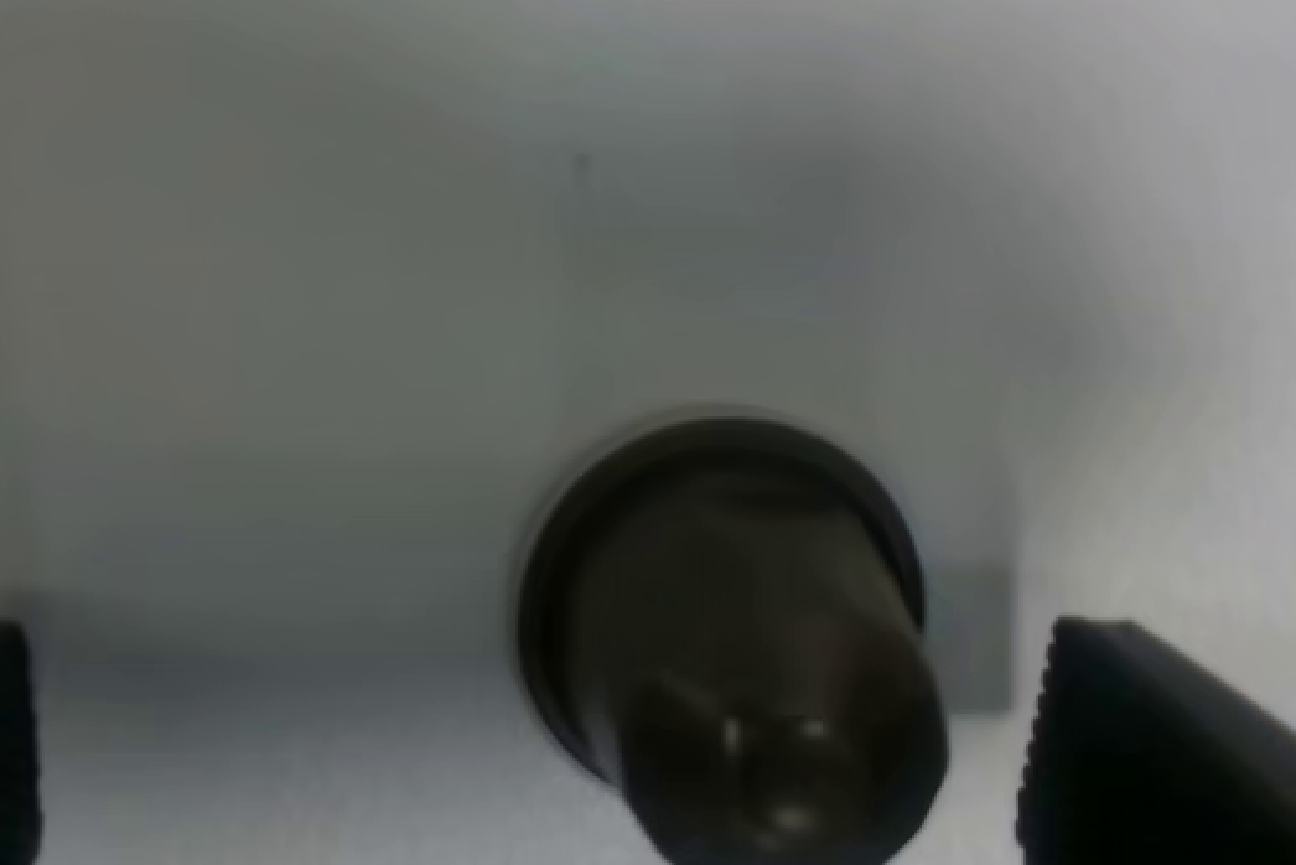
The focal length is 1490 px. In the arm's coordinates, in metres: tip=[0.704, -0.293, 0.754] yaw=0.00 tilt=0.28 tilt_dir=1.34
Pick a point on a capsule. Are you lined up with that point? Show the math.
Capsule: pixel (737, 660)
Where the gripper would land: (548, 716)
Offset right in the picture ≈ 0.010 m
Offset up in the picture ≈ 0.013 m
Picture right, in the arm's axes = (cos(yaw), sin(yaw)) = (cos(0.00), sin(0.00)) = (1.000, 0.000)
Picture up, in the arm's axes = (-sin(yaw), cos(yaw)) = (0.000, 1.000)
Move = offset right × picture right + offset up × picture up = 0.010 × (1.000, 0.000) + 0.013 × (0.000, 1.000) = (0.010, 0.013) m
Target = tip + move = (0.704, -0.293) + (0.010, 0.013) = (0.714, -0.280) m
Length of the move = √(0.010² + 0.013²) = 0.016 m
Lined up (within 0.02 m)? 0.016 < 0.02, so yes
